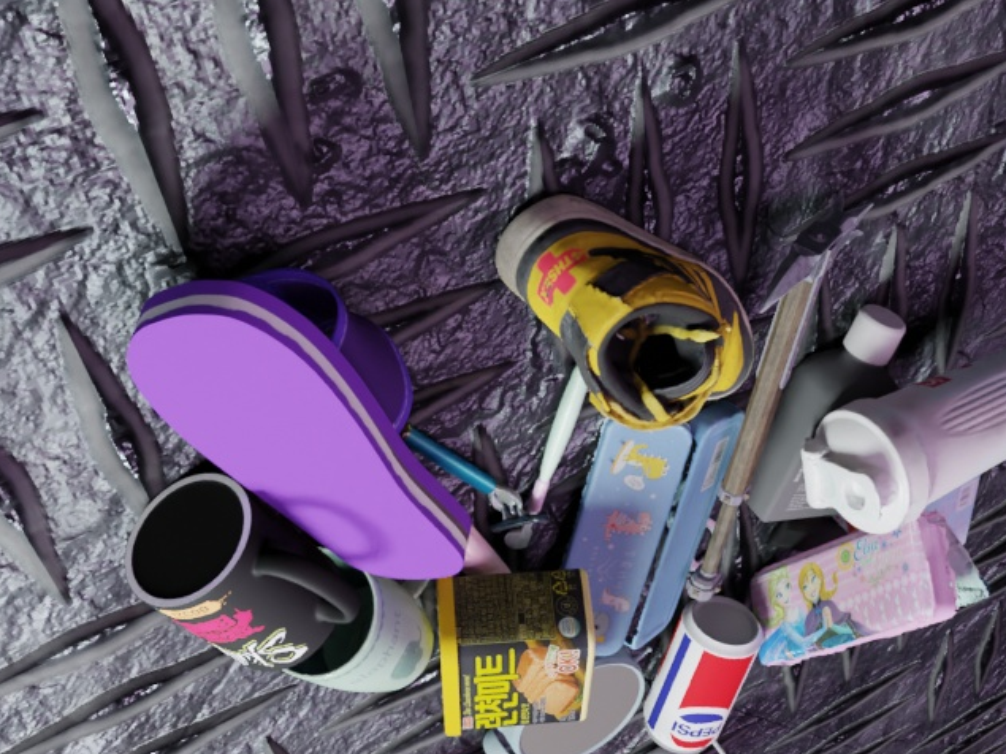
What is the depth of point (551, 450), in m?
0.964
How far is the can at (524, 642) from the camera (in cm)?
100.5
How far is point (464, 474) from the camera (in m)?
0.924
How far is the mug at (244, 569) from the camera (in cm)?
82.9
